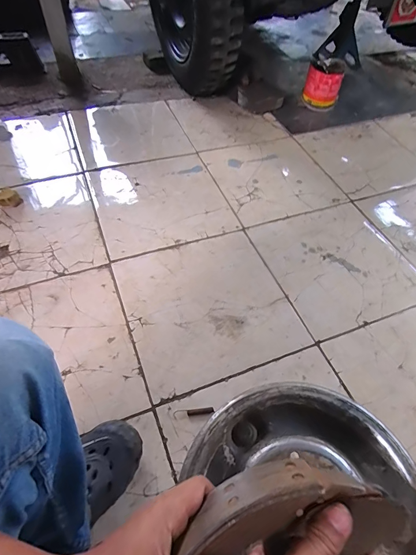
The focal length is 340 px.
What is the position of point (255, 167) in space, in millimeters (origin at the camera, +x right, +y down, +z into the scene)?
(169, -391, 1194)

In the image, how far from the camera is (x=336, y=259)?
96.1 centimetres

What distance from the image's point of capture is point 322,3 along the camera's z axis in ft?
3.49

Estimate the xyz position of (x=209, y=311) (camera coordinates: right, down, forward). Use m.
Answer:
(0.004, 0.084, 0.834)

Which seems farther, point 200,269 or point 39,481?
point 200,269

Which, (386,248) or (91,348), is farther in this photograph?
(386,248)

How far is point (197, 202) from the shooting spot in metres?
1.05

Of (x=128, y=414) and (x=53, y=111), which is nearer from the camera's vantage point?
(x=128, y=414)

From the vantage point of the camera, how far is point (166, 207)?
104.3 centimetres

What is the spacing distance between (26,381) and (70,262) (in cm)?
62.7

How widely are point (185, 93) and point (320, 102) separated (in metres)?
0.58

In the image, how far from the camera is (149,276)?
0.89 meters

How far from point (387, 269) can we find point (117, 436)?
0.80 meters

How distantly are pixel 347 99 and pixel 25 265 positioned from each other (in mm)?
1486

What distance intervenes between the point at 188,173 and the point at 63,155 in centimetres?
42.0

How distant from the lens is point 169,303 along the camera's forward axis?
83.7 cm

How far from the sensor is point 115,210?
3.310 ft

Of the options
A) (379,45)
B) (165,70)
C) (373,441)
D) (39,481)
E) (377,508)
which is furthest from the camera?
(379,45)

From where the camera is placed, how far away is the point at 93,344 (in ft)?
2.50

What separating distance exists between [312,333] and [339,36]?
1.61m

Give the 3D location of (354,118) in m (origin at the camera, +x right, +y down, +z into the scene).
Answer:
(0.619, -0.673, 1.420)

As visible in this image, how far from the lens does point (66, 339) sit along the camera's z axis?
76.4cm

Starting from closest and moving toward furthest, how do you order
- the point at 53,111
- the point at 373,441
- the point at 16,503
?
the point at 16,503
the point at 373,441
the point at 53,111
